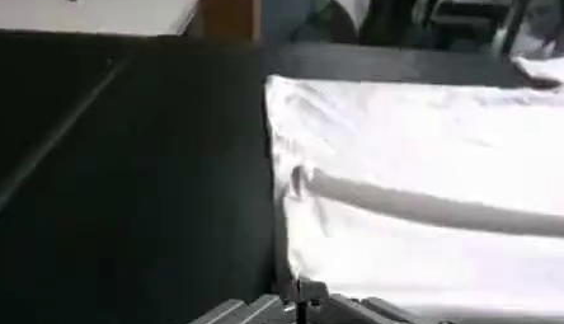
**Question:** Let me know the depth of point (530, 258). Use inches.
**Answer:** 10.1

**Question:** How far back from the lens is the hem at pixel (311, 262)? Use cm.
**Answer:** 24.0

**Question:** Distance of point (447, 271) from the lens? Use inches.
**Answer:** 9.6

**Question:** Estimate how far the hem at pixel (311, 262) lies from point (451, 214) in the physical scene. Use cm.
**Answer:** 11.4

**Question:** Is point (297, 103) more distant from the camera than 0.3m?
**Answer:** yes

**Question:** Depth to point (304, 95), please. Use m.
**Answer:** 0.460

